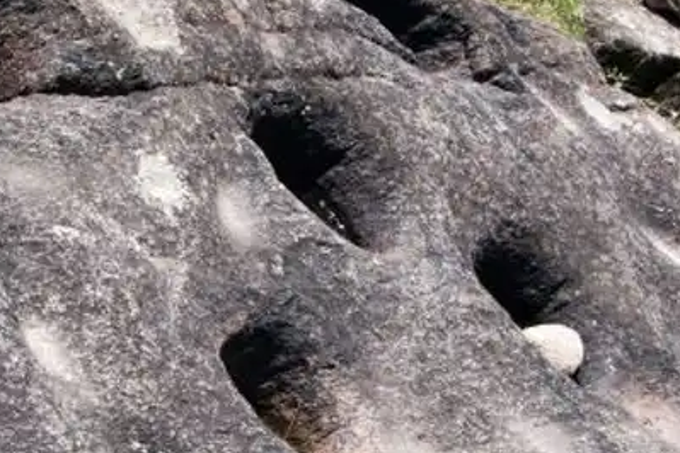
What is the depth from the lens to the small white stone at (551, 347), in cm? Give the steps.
Edge pixels: (529, 326), (573, 375)
Real size across the line of sight ≈ 14.9 cm
Size in the image = √((573 − 529)² + (375 − 326)²) = 66 px
Focal length ≈ 1890 px
Depth = focal length × real size / size in the image = 1890 × 14.9 / 66 = 426.7 cm
